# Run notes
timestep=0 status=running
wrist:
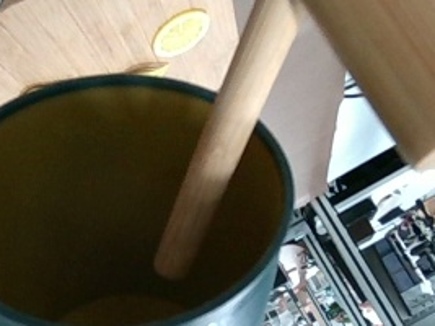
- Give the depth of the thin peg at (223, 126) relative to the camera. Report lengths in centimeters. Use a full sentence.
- Relative to the camera, the thin peg at (223, 126) sits at a depth of 13.7 centimetres.
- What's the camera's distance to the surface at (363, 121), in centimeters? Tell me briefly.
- The depth of the surface at (363, 121) is 132.8 centimetres.
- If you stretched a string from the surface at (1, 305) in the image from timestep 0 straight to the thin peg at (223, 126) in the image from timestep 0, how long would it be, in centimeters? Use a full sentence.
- A string stretched from the surface at (1, 305) in the image from timestep 0 to the thin peg at (223, 126) in the image from timestep 0 would measure 5.9 centimetres.
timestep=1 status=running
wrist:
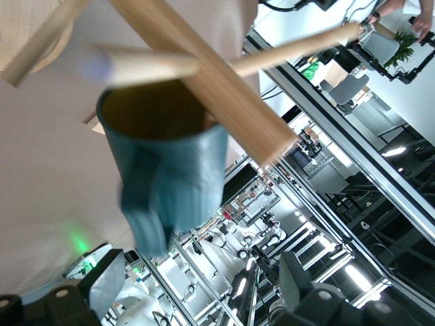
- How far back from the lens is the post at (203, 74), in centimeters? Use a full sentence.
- Relative to the camera, the post at (203, 74) sits at a depth of 13.1 centimetres.
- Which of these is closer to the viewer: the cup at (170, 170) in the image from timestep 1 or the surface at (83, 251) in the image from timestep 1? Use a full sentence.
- Between the cup at (170, 170) in the image from timestep 1 and the surface at (83, 251) in the image from timestep 1, the one more in the foreground is the cup at (170, 170) in the image from timestep 1.
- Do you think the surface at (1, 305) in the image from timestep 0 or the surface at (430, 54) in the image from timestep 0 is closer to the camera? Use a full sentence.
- Of the surface at (1, 305) in the image from timestep 0 and the surface at (430, 54) in the image from timestep 0, the camera is closer to the surface at (430, 54) in the image from timestep 0.
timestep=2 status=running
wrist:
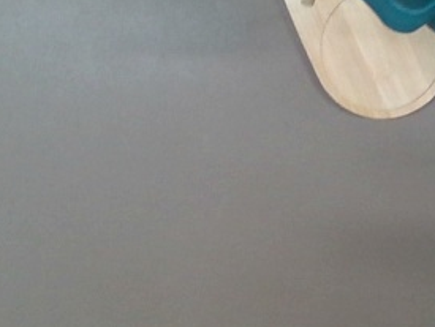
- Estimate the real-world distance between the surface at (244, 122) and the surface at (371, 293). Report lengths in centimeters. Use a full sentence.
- As the crow flies, the surface at (244, 122) to the surface at (371, 293) is 21.7 centimetres.
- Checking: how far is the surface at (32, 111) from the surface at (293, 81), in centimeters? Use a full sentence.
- The Euclidean distance from the surface at (32, 111) to the surface at (293, 81) measures 25.9 centimetres.
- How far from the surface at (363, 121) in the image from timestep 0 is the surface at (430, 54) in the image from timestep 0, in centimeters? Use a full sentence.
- The Euclidean distance from the surface at (430, 54) in the image from timestep 0 to the surface at (363, 121) in the image from timestep 0 measures 126.1 centimetres.
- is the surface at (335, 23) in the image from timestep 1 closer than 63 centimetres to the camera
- no
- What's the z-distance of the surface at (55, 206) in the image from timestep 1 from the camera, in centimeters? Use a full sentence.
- The surface at (55, 206) in the image from timestep 1 appears at a camera distance of 61.8 centimetres.
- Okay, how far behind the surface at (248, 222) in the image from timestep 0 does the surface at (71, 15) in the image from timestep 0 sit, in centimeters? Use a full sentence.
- Along the optical axis, the surface at (71, 15) in the image from timestep 0 is offset behind the surface at (248, 222) in the image from timestep 0 by 32.2 centimetres.
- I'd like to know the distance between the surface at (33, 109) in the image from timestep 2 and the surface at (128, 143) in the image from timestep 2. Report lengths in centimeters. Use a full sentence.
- The 3D distance between the surface at (33, 109) in the image from timestep 2 and the surface at (128, 143) in the image from timestep 2 comes to 9.8 centimetres.
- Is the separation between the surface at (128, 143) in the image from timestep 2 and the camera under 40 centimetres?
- no
